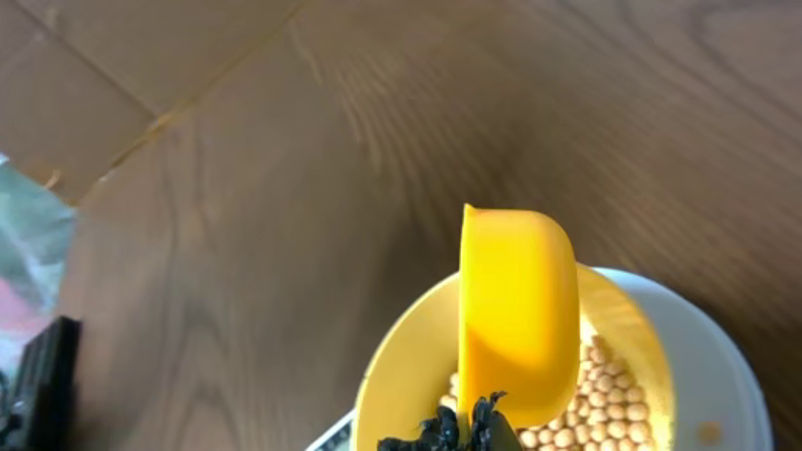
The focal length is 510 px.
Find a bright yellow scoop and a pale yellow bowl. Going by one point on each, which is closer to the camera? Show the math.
Bright yellow scoop: at (520, 307), depth ≈ 12.8 cm
Pale yellow bowl: at (413, 364), depth ≈ 21.7 cm
Compare the depths: 12.8 < 21.7
Answer: bright yellow scoop
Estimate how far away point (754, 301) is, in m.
0.230
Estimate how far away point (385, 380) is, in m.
0.209
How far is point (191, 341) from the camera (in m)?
0.441
